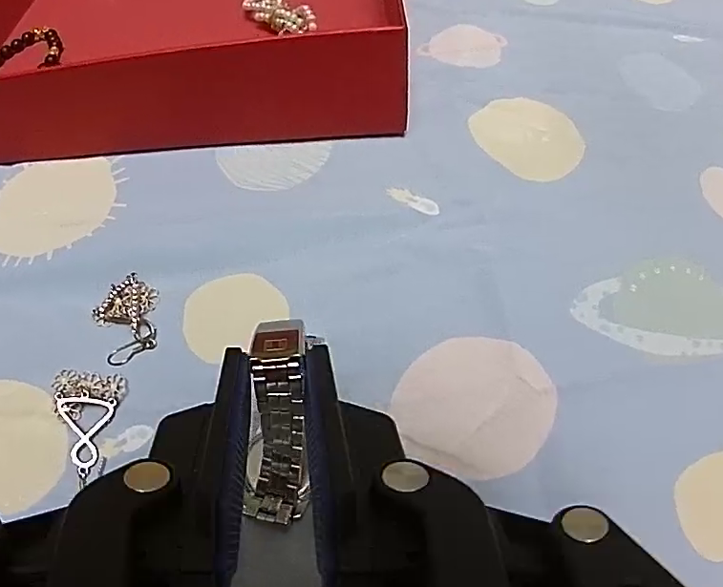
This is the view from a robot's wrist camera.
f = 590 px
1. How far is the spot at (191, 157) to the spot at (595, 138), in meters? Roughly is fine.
0.17
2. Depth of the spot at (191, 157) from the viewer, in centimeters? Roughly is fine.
23
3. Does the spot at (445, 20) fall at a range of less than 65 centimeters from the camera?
yes
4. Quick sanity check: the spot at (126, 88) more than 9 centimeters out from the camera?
yes
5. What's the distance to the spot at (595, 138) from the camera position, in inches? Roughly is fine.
9
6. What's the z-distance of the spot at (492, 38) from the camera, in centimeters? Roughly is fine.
26
